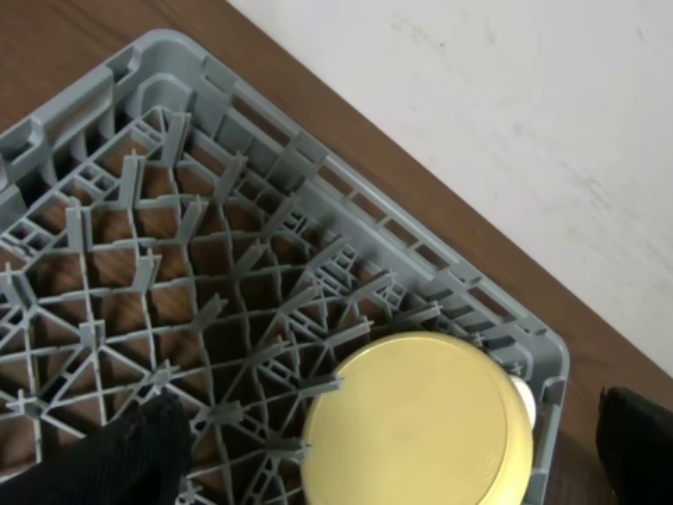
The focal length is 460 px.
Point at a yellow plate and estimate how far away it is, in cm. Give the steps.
Location: (419, 439)
Edge pixels: (307, 418), (526, 418)
Size in the image = 526 − 307 = 219 px
Physical size ≈ 17.0 cm
Depth = focal length × physical size / size in the image = 460 × 17.0 / 219 = 35.7 cm
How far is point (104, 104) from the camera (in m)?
0.352
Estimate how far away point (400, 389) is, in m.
0.364
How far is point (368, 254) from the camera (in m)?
0.481
